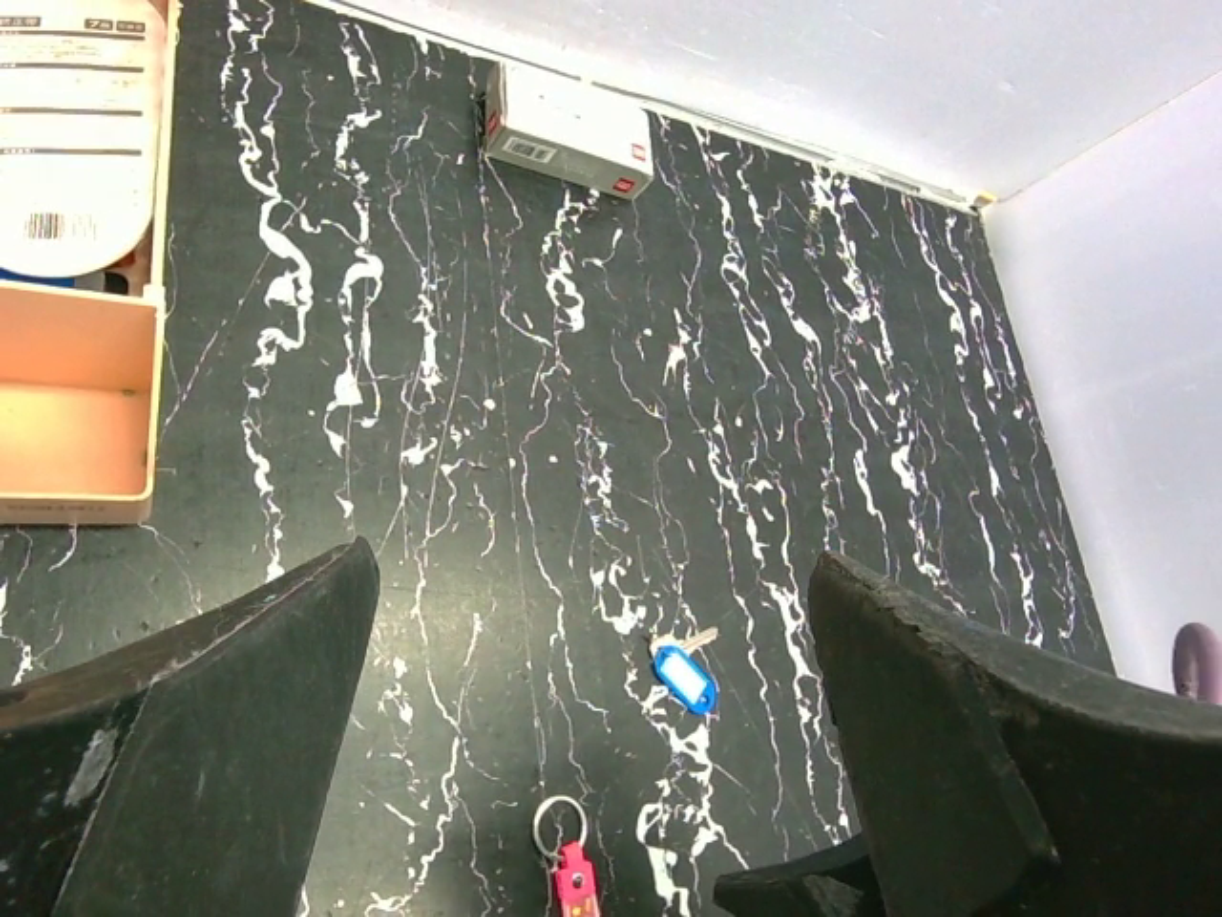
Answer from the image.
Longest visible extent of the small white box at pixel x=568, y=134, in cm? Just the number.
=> 11.6
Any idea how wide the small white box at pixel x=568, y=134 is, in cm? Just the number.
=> 6.1
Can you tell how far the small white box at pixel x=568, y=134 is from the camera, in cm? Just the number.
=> 48.1
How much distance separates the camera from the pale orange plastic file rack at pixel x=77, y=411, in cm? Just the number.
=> 32.2
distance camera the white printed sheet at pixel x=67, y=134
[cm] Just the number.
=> 31.7
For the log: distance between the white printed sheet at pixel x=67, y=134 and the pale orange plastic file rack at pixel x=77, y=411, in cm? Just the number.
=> 11.9
